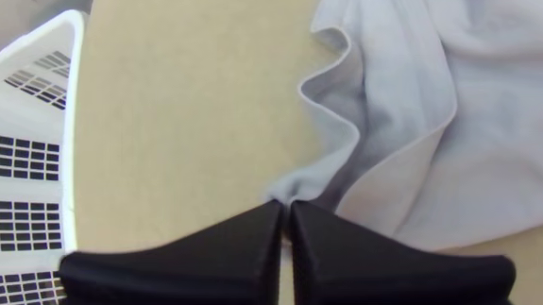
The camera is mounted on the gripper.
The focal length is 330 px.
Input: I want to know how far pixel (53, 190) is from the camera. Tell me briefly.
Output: The depth at pixel (53, 190) is 22.9 inches.
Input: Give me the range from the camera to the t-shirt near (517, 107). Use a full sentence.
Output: The camera sees the t-shirt near (517, 107) at a depth of 5.1 inches.
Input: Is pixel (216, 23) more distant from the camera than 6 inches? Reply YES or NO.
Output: YES
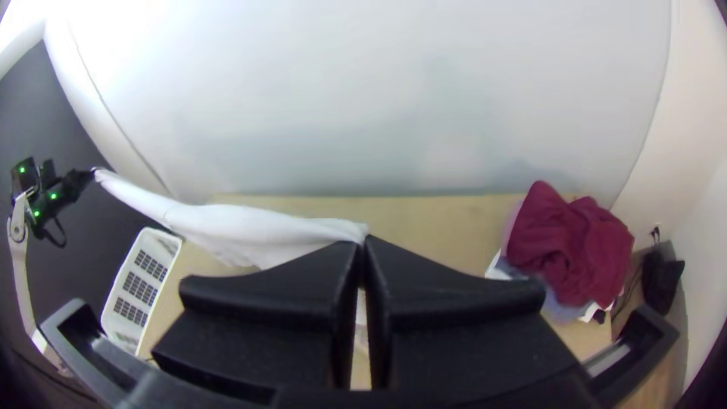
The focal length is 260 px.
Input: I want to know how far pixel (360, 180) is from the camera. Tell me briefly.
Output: The depth at pixel (360, 180) is 27.9 inches.
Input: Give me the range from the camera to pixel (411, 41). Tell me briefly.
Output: The camera sees pixel (411, 41) at a depth of 16.7 inches.
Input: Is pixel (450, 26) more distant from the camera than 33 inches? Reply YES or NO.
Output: NO
